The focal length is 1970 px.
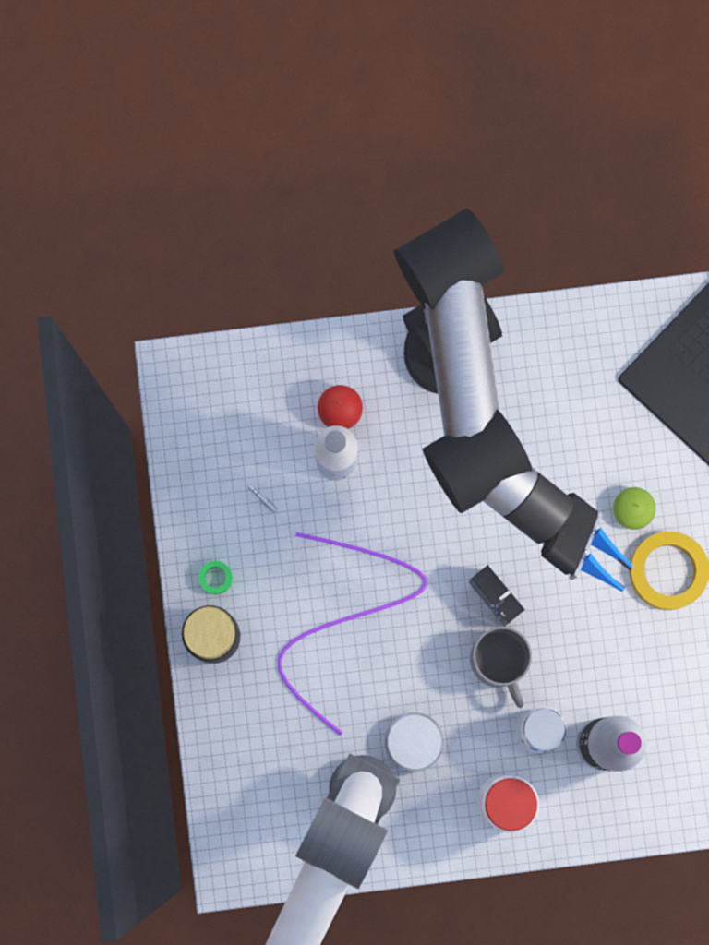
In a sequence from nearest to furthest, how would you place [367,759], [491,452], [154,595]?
1. [491,452]
2. [367,759]
3. [154,595]

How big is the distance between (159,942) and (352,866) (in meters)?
1.545

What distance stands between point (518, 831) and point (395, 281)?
1.390 m

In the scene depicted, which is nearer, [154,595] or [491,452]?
[491,452]

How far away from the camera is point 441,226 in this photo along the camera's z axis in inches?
98.39

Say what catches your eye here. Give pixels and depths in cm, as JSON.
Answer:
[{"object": "jar", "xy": [210, 634], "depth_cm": 280.3}]

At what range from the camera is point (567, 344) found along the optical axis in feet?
9.727

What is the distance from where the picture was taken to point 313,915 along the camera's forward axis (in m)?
2.249

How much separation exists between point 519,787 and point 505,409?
0.577 m

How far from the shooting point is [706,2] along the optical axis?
3.889 meters

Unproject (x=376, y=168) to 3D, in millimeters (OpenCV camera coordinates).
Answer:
(42, -593, 3842)

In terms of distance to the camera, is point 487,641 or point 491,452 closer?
point 491,452

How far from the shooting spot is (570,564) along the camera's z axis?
2.515 metres

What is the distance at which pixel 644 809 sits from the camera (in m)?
2.867

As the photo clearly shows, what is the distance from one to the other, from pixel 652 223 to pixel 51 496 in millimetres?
1273

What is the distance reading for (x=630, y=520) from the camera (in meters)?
2.877

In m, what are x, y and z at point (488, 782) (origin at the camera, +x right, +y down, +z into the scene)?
(0.191, 0.441, 2.803)

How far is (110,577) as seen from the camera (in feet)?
10.232
